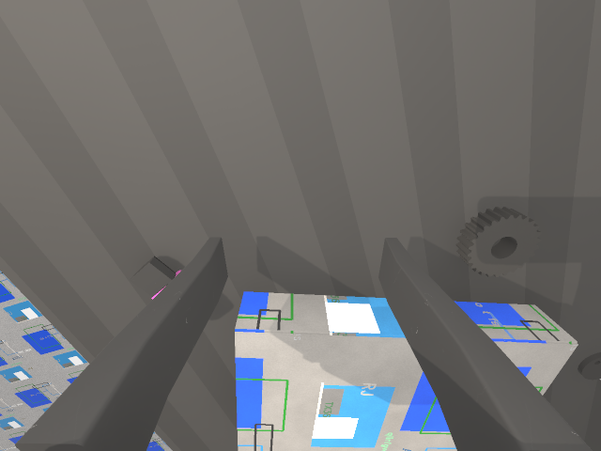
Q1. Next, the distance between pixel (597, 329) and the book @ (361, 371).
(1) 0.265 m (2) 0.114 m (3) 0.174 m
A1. (3) 0.174 m

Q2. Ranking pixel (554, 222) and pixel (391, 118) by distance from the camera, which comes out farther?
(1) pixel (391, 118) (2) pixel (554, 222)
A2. (2) pixel (554, 222)

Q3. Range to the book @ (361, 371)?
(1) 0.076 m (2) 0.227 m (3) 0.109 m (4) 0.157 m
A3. (4) 0.157 m

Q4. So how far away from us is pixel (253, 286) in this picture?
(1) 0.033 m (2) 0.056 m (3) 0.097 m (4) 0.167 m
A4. (4) 0.167 m

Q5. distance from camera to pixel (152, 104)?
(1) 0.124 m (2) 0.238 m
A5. (1) 0.124 m

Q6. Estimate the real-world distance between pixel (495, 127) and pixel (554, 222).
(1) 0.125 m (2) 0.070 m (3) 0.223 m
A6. (2) 0.070 m

